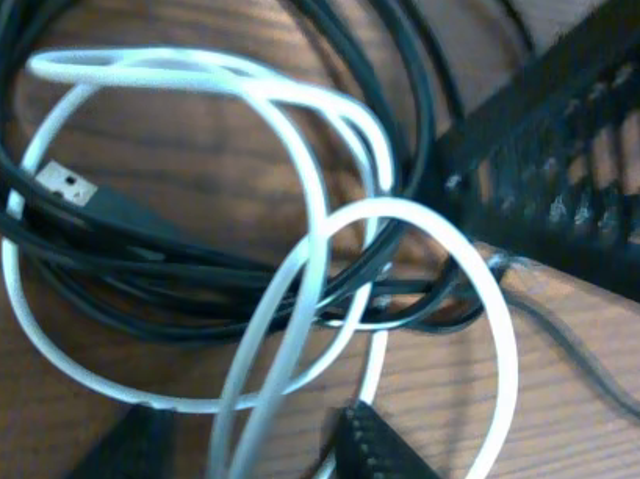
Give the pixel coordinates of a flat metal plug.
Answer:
(69, 188)
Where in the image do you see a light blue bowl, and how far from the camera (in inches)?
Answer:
Not found
